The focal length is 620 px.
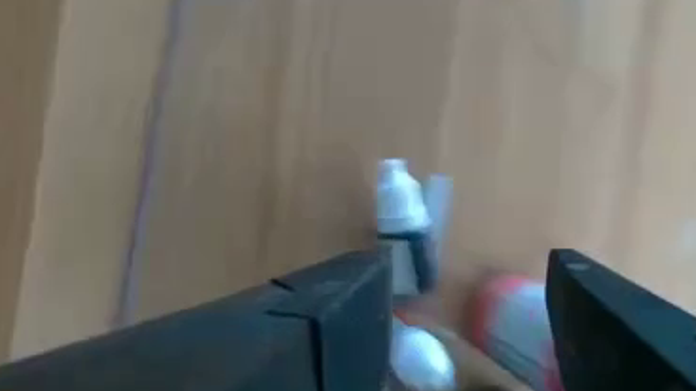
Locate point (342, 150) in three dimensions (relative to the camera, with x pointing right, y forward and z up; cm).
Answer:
(-0.1, 22.3, 1.6)

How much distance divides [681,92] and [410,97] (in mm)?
126

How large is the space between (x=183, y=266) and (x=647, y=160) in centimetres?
19.2

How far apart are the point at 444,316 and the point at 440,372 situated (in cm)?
4.4

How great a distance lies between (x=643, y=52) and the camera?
249mm

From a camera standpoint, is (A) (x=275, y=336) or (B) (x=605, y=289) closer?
(A) (x=275, y=336)

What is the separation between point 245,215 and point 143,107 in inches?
1.90

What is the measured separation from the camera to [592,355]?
0.08 m

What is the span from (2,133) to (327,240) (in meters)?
0.11

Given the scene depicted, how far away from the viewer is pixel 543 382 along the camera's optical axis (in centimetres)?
19.3

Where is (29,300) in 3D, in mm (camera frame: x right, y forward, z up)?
(-98, 204, -32)

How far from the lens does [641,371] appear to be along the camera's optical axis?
68 mm

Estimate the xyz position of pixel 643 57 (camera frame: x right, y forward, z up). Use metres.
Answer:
(0.126, 0.249, 0.059)

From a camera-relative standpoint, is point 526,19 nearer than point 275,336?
No

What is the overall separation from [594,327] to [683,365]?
0.064 ft

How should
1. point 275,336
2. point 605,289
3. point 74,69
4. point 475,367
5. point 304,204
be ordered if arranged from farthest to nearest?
point 475,367 > point 304,204 > point 74,69 > point 605,289 > point 275,336

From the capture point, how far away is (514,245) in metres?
0.24

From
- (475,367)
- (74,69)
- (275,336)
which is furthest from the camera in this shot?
(475,367)

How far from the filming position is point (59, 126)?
20.2 centimetres

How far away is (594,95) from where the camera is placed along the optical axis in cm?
24.5

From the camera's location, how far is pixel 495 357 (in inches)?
8.76

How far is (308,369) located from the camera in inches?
2.52
